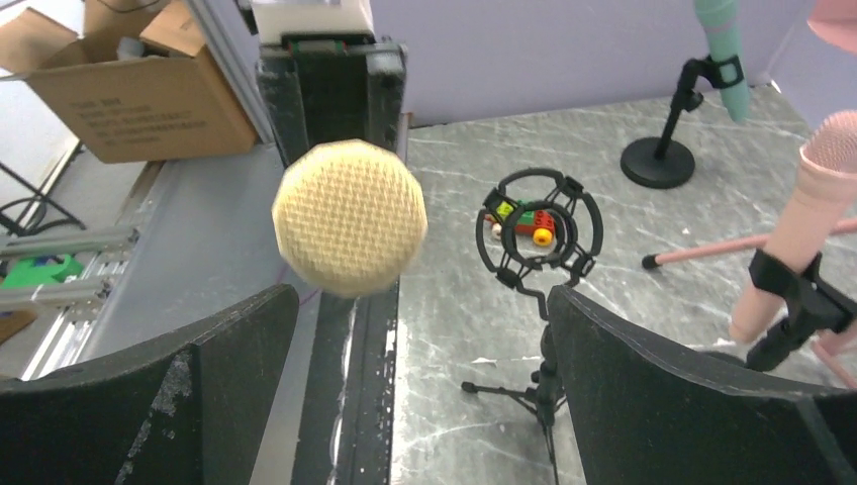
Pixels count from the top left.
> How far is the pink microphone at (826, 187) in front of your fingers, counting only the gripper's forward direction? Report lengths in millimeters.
147
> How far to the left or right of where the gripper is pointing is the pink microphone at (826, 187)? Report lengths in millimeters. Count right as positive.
282
